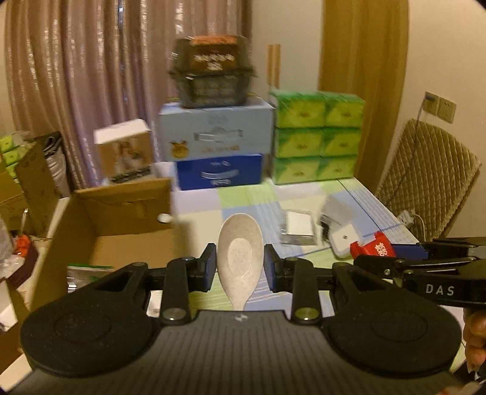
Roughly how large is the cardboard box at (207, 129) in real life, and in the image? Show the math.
Actual span ≈ 28.8 cm
Edge pixels: (156, 133), (273, 124)
Span in pixels = √((273 − 156)² + (133 − 124)²) = 117 px
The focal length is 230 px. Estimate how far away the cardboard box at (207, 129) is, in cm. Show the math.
Depth = focal length × actual span / span in pixels = 230 × 28.8 / 117 = 56.6 cm
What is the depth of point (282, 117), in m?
0.53
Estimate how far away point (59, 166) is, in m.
1.11
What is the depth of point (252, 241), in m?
0.16
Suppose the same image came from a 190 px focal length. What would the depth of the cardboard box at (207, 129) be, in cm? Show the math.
Depth = focal length × actual span / span in pixels = 190 × 28.8 / 117 = 46.8 cm
